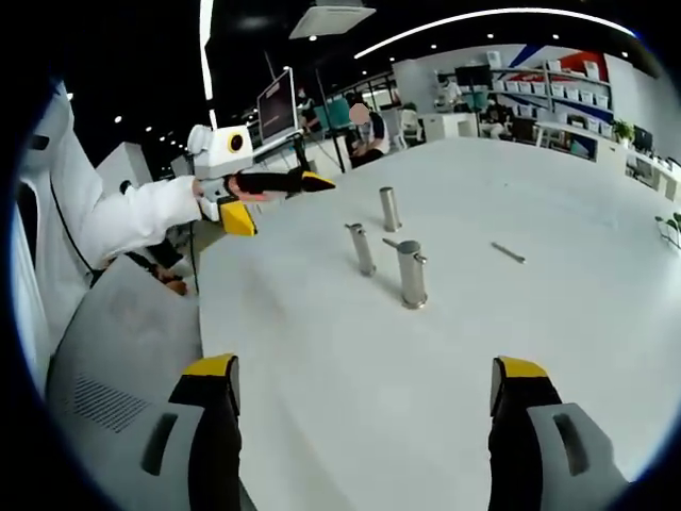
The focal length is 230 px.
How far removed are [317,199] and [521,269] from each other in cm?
46.7

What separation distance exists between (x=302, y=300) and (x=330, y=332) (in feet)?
0.21

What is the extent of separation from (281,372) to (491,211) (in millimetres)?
363

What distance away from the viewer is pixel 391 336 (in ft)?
0.62

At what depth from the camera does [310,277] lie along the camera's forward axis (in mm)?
291

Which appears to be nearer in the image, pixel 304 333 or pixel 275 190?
pixel 304 333

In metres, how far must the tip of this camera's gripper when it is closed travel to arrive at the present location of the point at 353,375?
0.05

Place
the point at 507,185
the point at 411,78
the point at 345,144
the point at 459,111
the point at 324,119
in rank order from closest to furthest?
the point at 507,185 < the point at 324,119 < the point at 345,144 < the point at 459,111 < the point at 411,78

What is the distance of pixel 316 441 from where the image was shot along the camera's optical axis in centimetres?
12.5

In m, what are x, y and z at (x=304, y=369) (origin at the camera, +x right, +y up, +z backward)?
(-0.044, -0.097, -0.182)

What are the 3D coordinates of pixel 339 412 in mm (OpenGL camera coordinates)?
(-11, -114, -143)

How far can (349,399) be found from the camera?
150mm

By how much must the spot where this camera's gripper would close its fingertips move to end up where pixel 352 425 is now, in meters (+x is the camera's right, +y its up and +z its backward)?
(-0.005, -0.057, -0.007)

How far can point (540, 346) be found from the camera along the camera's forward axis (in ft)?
0.43

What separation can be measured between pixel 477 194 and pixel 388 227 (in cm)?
19.9

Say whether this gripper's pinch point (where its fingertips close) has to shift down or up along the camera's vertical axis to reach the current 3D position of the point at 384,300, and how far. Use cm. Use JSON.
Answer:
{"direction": "up", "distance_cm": 2.1}

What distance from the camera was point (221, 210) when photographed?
0.18m

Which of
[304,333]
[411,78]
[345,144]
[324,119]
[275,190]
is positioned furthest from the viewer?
[411,78]

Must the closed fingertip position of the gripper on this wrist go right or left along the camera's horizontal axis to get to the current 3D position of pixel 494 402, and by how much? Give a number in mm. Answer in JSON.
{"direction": "right", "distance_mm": 54}

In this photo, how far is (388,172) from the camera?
587 mm

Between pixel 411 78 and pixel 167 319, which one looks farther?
pixel 411 78

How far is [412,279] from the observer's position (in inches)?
7.43

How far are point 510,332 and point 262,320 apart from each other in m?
0.26

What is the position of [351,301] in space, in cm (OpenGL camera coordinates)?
(-0.3, -4.3, -23.8)

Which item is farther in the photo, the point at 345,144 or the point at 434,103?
the point at 434,103

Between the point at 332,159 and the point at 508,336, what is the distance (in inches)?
86.98

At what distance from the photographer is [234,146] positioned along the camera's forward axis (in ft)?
0.75
